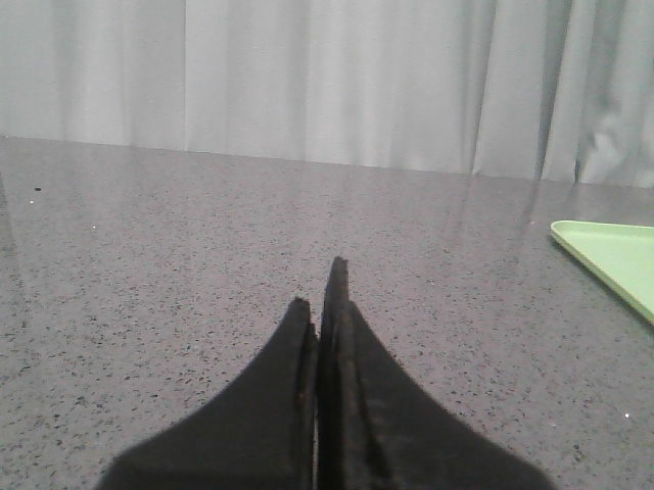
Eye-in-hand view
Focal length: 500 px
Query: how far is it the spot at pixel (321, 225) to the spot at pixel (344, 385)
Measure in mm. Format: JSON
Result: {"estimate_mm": 410}
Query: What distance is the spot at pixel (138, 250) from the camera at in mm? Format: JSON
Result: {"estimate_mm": 405}
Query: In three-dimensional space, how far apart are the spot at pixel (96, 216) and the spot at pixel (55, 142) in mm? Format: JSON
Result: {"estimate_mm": 354}
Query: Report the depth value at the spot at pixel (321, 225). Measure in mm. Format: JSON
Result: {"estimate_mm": 492}
